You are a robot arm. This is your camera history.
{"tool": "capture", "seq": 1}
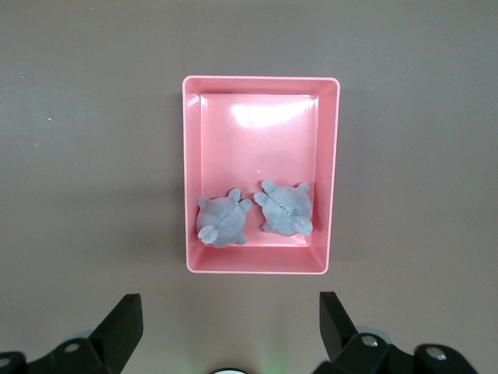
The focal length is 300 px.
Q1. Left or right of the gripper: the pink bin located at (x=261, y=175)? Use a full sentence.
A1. With the gripper as reference, the pink bin located at (x=261, y=175) sits to the right.

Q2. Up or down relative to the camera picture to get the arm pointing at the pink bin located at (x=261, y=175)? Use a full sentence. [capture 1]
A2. In the wrist camera frame, the gripper points at the pink bin located at (x=261, y=175) by going up.

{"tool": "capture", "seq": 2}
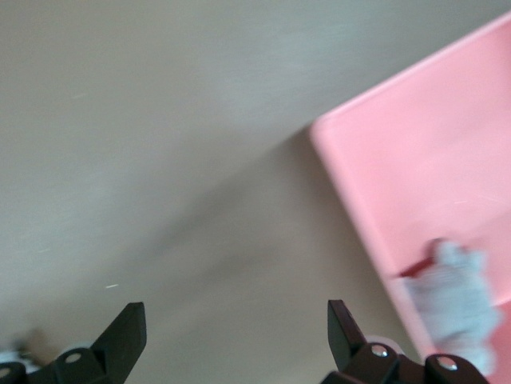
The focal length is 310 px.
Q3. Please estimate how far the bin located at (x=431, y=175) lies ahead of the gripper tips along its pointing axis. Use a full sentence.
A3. The forward distance from the fingertips along the approach axis to the bin located at (x=431, y=175) is 17.6 centimetres.

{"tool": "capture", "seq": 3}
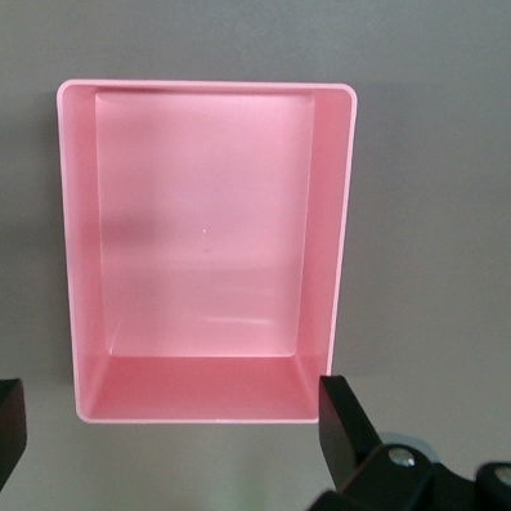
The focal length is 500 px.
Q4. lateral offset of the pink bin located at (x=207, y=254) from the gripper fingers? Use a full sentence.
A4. The left-right offset of the pink bin located at (x=207, y=254) with respect to the end effector is 1.7 centimetres to the right.

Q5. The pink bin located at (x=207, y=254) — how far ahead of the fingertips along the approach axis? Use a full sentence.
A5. Counting only the direction the gripper points, the pink bin located at (x=207, y=254) is ahead of the jaw tips by 37.3 centimetres.

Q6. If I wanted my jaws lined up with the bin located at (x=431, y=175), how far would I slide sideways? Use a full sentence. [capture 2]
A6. To be in line with the bin located at (x=431, y=175), the fingertips should slide 20.1 centimetres to the right.

